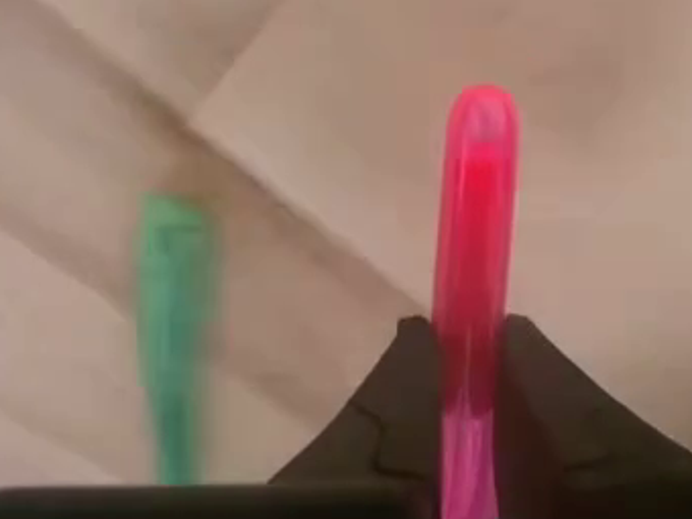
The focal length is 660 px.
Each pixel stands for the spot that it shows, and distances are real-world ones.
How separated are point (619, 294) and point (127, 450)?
0.433ft

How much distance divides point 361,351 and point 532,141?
0.064m

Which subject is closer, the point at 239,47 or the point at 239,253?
the point at 239,47

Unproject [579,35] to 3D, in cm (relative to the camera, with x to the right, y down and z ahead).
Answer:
(4.6, -4.5, 12.7)

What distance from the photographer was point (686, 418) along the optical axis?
0.171 meters

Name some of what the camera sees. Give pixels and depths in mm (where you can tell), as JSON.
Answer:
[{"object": "green marker", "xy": [171, 324], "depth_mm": 156}, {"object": "red marker", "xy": [473, 214]}]

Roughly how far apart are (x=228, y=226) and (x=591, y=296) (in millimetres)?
86

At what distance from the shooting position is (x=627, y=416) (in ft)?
0.231

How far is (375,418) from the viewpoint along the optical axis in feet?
0.233

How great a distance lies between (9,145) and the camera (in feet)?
0.459

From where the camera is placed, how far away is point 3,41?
0.427 ft

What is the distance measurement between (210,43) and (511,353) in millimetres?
84

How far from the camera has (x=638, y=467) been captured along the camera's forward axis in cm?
5.9

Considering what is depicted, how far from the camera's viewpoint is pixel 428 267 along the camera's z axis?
0.151 m

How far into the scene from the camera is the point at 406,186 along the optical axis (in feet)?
0.467

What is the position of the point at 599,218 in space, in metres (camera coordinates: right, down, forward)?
(0.057, -0.009, 0.145)

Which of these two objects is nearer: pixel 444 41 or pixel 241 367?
pixel 444 41

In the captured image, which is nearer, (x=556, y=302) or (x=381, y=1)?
(x=381, y=1)
